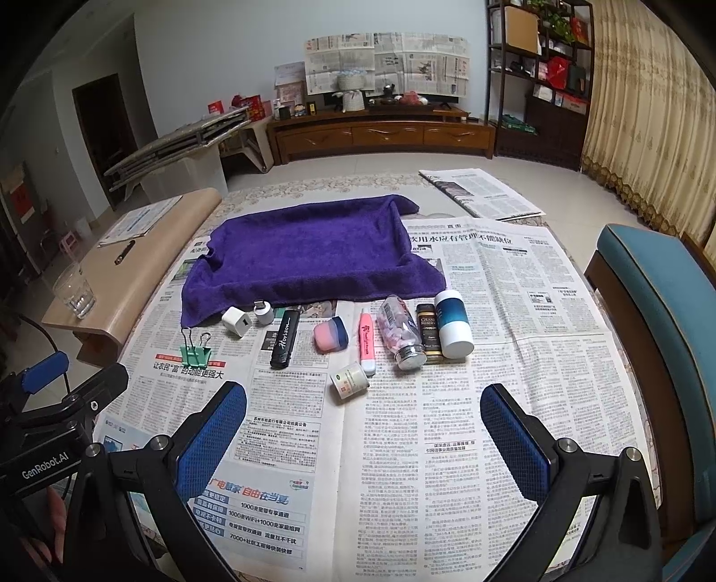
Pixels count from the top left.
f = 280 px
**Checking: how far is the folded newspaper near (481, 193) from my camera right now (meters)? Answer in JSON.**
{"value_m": 0.556}

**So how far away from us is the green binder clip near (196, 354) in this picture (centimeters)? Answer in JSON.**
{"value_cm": 31.1}

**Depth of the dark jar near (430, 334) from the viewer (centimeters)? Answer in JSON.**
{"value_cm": 30.6}

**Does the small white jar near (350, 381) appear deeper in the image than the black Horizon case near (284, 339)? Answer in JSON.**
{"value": false}

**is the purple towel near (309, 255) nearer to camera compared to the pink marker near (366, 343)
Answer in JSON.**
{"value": false}

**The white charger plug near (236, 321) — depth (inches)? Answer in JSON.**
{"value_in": 12.6}

